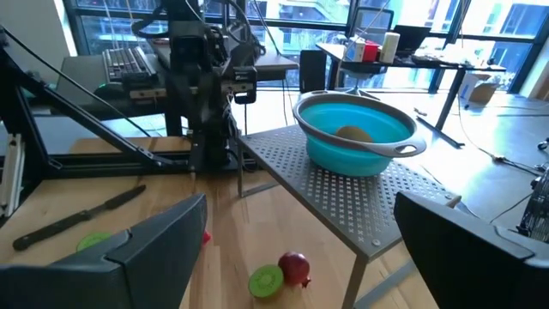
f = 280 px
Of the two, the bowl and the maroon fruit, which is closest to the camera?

the maroon fruit

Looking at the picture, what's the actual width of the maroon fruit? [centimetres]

~4.0 cm

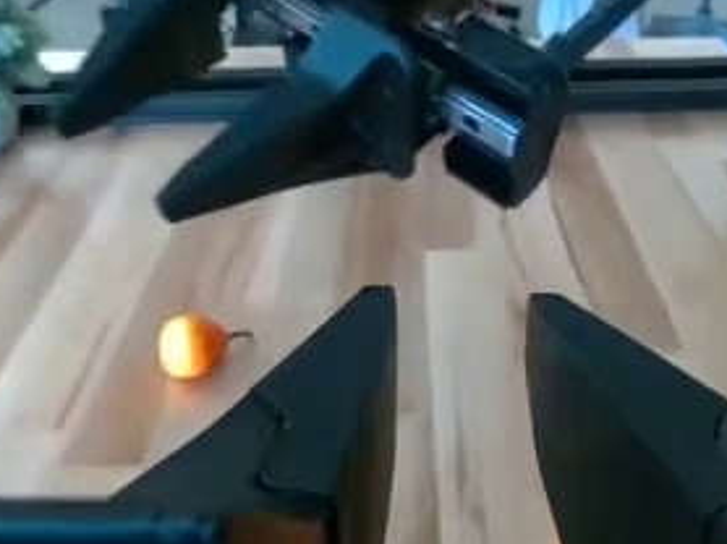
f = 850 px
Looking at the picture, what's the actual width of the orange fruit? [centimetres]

~3.6 cm

